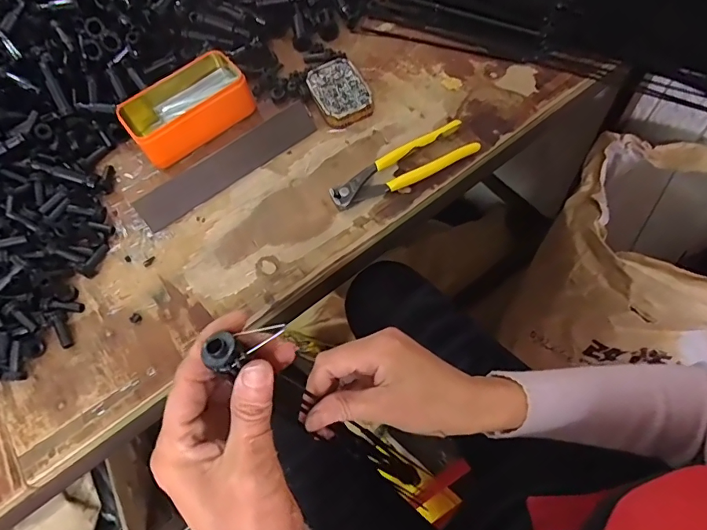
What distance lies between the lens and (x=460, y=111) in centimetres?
52.0

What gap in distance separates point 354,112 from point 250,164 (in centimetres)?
13.3

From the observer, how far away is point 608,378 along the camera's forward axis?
14.39 inches

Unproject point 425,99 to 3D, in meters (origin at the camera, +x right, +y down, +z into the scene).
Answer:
(0.084, -0.193, 0.529)

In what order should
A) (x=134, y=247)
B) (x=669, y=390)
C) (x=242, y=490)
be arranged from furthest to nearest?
(x=134, y=247) > (x=669, y=390) > (x=242, y=490)

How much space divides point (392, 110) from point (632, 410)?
0.385m

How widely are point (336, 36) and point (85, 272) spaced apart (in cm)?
41.1

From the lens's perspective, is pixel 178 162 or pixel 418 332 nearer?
pixel 418 332

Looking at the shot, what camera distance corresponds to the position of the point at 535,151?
899 mm

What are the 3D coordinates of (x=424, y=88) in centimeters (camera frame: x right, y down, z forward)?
(8.4, -20.9, 53.9)

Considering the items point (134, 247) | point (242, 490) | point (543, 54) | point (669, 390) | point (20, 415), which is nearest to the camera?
point (242, 490)

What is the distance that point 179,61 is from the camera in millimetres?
581

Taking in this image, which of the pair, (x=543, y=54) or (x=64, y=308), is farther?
(x=543, y=54)

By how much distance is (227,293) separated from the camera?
455 millimetres

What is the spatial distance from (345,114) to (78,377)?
1.255ft

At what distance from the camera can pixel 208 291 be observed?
0.457 meters

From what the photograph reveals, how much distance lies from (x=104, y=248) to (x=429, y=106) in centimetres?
39.3

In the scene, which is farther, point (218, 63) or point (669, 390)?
point (218, 63)

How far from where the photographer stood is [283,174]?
51.4 cm

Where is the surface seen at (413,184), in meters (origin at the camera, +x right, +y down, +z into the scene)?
(0.063, -0.085, 0.480)

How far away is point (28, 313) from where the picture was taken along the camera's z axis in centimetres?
45.0

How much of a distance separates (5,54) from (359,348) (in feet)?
1.894

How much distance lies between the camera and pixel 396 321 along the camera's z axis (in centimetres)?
49.5
